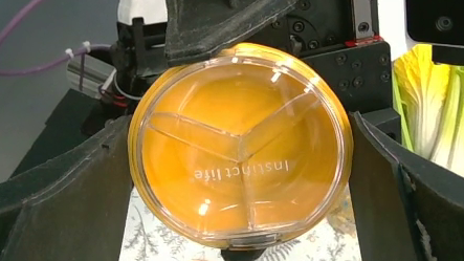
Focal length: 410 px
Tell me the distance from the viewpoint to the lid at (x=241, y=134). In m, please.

about 0.134 meters

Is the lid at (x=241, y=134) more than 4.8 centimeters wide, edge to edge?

yes

